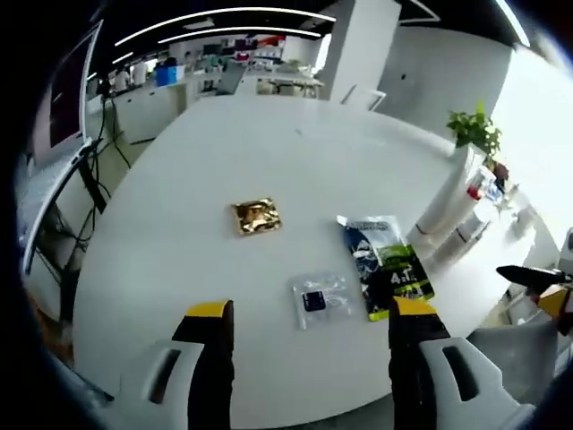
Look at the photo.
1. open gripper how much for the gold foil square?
6.0 centimetres or so.
